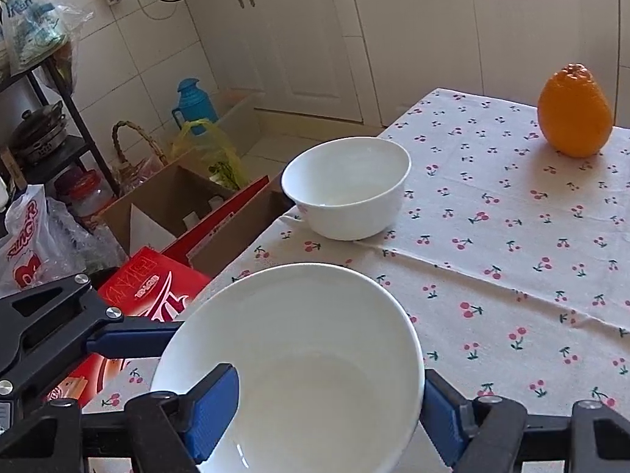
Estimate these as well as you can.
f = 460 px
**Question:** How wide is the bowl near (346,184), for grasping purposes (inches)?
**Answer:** The true width of the bowl near (346,184) is 4.1 in.

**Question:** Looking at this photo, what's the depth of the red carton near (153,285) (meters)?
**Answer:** Relative to the camera, the red carton near (153,285) sits at a depth of 0.652 m.

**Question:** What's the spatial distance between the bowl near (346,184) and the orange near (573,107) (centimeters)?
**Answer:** Straight-line distance, the bowl near (346,184) to the orange near (573,107): 23.8 cm.

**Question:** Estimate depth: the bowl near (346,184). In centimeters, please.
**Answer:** The bowl near (346,184) appears at a camera distance of 42.7 cm.

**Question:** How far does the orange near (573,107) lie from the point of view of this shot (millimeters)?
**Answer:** From where the picture was taken, the orange near (573,107) is about 370 mm away.

